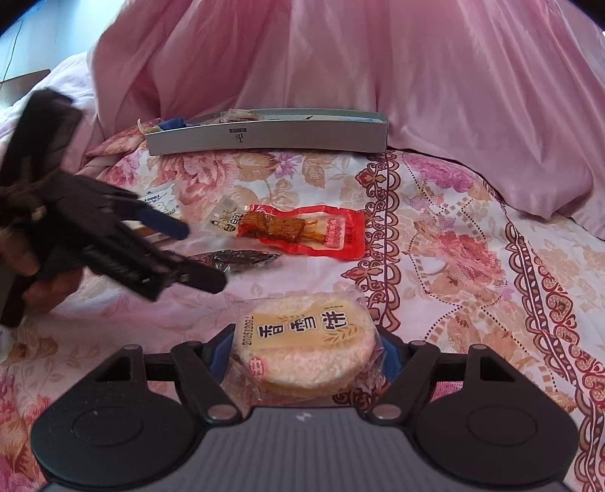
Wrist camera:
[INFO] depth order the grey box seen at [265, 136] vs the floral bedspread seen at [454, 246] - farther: the grey box
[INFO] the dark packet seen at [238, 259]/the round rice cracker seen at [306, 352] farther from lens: the dark packet
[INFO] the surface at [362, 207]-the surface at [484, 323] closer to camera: the surface at [484, 323]
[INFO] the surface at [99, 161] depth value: 39.1 centimetres
